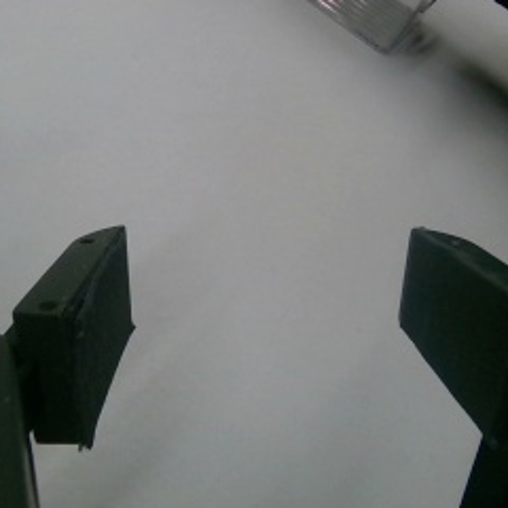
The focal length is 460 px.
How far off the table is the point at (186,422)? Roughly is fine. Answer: Its height is 0.00 meters.
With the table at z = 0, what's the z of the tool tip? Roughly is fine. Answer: I'd estimate 0.08 meters.
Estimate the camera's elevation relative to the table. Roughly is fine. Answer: It's 0.17 meters up.
